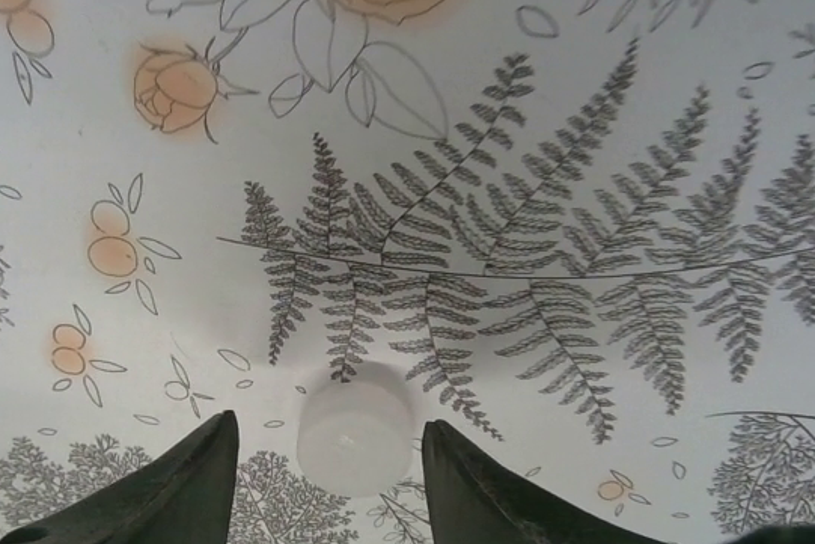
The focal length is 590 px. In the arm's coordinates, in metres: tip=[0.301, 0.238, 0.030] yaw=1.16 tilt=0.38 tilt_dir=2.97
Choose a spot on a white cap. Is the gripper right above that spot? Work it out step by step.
White cap: pixel (356, 436)
Going straight down, the gripper lands at: (336, 391)
Error right in the picture ≈ 0.006 m
Error up in the picture ≈ -0.012 m
Picture right, in the arm's axes = (cos(yaw), sin(yaw)) = (cos(1.16), sin(1.16)) = (0.399, 0.917)
Picture up, in the arm's axes = (-sin(yaw), cos(yaw)) = (-0.917, 0.399)
Move = error right × picture right + error up × picture up = 0.006 × (0.399, 0.917) + (-0.012) × (-0.917, 0.399) = (0.013, 0.001) m
Goal = tip + move = (0.301, 0.238) + (0.013, 0.001) = (0.314, 0.239) m
Distance to move = √(0.013² + 0.001²) = 0.013 m
Lined up (within 0.02 m)? 0.013 < 0.02, so yes
